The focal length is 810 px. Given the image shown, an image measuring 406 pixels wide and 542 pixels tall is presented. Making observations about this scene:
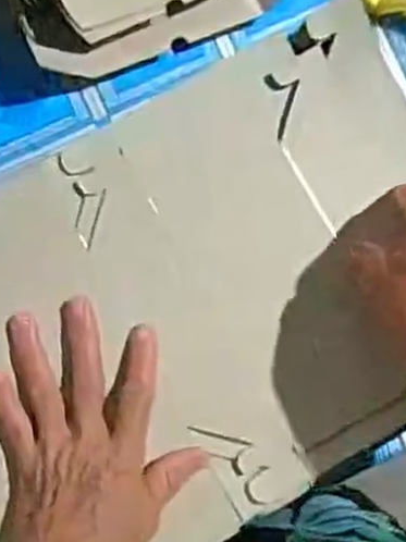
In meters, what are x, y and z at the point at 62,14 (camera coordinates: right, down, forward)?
(-0.084, -0.152, 0.483)

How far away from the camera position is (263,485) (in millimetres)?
494

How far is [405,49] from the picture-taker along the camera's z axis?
550mm

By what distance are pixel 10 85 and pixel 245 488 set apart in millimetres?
292

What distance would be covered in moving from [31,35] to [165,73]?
94mm

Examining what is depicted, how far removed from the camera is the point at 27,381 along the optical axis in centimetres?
47.7

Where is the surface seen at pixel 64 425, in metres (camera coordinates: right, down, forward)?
(-0.082, 0.092, 0.474)

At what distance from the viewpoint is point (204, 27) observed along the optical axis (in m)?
0.526

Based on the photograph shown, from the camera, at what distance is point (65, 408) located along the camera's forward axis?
47.9 centimetres

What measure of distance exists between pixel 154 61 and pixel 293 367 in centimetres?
21.8

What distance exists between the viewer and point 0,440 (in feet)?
1.575

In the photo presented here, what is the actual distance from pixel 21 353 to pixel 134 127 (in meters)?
0.154

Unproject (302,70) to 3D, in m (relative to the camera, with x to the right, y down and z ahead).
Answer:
(0.060, -0.124, 0.524)

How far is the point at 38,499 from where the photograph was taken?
0.447m

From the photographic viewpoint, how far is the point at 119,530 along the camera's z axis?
1.445 feet

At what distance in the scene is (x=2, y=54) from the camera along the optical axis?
1.688ft
